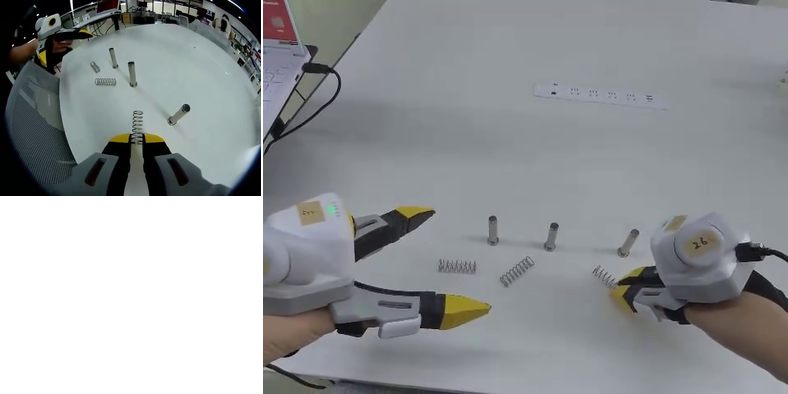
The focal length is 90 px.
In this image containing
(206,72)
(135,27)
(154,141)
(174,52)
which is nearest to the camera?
(154,141)

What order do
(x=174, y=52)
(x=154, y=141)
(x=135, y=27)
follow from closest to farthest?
(x=154, y=141) → (x=174, y=52) → (x=135, y=27)

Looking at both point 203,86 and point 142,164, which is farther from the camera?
point 203,86

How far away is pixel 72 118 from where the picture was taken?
0.505 ft

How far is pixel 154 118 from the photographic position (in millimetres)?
147

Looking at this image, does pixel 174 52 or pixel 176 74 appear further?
pixel 174 52

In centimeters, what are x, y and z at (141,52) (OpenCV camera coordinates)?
(2.3, -15.1, 26.7)

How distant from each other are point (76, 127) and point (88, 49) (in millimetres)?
369

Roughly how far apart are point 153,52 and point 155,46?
56 millimetres

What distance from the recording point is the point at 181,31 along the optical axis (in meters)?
0.479

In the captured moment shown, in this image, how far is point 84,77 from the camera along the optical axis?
0.222 meters

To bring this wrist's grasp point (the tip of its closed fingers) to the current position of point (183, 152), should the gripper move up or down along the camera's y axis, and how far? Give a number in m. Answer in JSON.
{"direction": "down", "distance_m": 0.033}

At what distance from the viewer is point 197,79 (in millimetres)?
191

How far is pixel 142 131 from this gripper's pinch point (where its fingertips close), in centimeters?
1.5

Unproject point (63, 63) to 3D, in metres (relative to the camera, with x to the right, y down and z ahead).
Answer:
(-0.366, -0.173, 0.311)

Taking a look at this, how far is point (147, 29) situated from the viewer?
1.474ft

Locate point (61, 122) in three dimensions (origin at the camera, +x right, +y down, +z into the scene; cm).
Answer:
(-19.4, 6.8, 16.4)

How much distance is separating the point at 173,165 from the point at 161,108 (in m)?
0.119

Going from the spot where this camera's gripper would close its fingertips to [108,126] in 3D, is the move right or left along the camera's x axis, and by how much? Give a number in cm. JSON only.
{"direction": "left", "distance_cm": 5.0}

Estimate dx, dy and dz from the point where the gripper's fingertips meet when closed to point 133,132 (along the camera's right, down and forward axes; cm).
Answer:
(-0.6, -0.1, 1.0)

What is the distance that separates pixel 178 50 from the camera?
277mm

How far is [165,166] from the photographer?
0.043m

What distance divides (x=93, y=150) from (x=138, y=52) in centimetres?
29.6

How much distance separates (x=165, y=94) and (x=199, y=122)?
0.097m

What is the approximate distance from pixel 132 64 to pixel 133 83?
49mm

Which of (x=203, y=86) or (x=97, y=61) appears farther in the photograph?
(x=97, y=61)

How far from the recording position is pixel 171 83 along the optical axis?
7.29 inches
